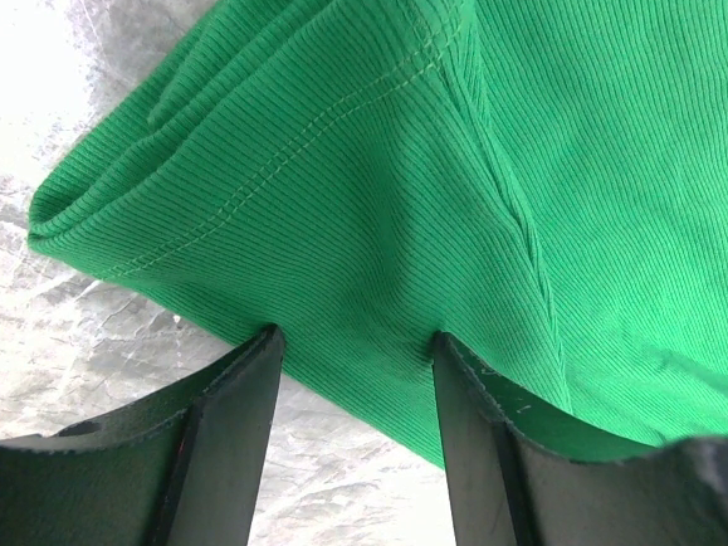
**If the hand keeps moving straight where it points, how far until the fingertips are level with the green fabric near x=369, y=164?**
Around 2.2 centimetres to go.

